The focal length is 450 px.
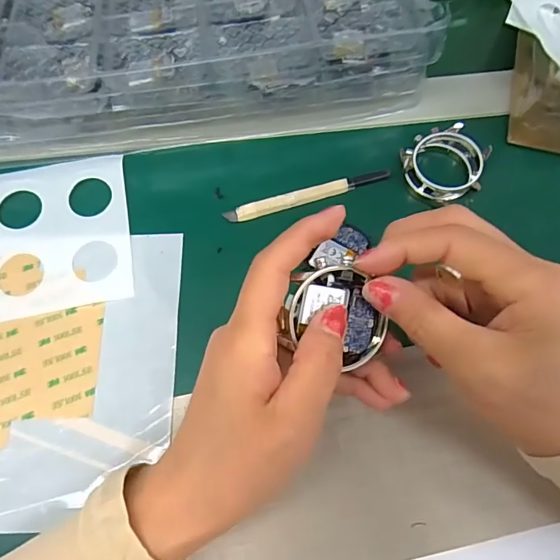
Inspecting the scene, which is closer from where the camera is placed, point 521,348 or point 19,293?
point 521,348

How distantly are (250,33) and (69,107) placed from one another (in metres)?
0.132

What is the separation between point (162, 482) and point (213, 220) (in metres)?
0.168

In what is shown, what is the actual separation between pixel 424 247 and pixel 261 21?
0.763ft

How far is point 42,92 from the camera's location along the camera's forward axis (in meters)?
0.296

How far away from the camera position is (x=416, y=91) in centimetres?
32.0

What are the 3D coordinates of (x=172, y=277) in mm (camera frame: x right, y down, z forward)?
(-67, -2, 281)

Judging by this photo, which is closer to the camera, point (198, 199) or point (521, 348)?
point (521, 348)

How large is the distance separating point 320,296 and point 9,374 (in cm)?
19.4

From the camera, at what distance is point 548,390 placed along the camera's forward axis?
6.22 inches

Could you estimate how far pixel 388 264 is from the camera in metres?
0.182

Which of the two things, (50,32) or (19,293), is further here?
(50,32)

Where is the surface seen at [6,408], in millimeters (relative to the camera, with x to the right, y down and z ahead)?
(-155, 73, 254)

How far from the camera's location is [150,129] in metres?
0.330

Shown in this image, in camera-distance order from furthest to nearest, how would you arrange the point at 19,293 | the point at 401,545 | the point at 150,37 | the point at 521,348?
the point at 150,37 > the point at 19,293 > the point at 401,545 > the point at 521,348

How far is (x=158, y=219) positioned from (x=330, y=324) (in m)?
0.163

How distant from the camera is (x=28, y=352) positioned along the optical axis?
0.266 metres

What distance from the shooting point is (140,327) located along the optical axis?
10.60 inches

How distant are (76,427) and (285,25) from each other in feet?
0.953

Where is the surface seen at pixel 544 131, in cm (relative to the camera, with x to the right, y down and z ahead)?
(17.4, -9.8, 29.5)

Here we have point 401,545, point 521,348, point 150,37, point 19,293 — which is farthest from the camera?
point 150,37

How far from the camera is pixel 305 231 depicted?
18.0 centimetres

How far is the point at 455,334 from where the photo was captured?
0.169 metres
